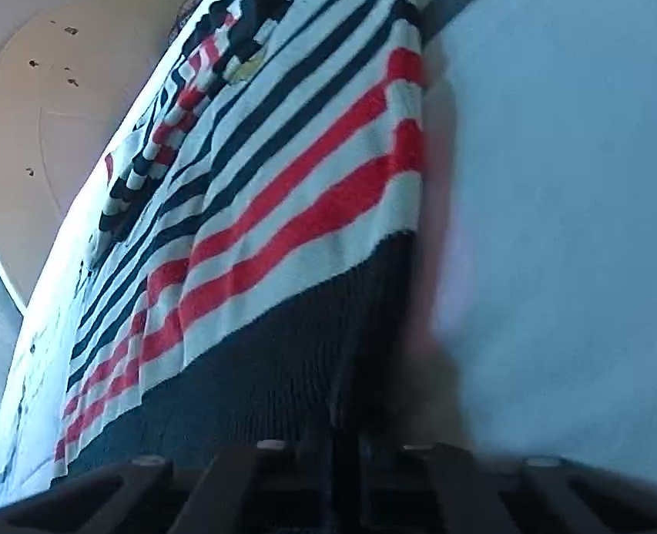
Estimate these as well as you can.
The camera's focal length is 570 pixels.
[request] The point at (61,253) vs the point at (548,326), which is nearer the lens?
[reply] The point at (548,326).
[request] From the camera's point of view, how much farther is the point at (343,61) than the point at (382,162), in meters?
[reply] 0.05 metres.
[request] depth of the point at (331,231) relative to the point at (574,173), how much more
[meters]
[reply] 0.07 metres.
[request] Range to the point at (498,275), in meters?
[reply] 0.14 metres.
[request] distance from the point at (382,162) to the point at (548,326), in meters?
[reply] 0.08 metres.
[request] Report the point-to-point distance between the point at (574,173) and the point at (343,61). [meters]
[reply] 0.14 metres.
[request] Estimate how far the point at (498,275) lies from the point at (331,231) in the physical scene. [meters]
[reply] 0.07 metres.
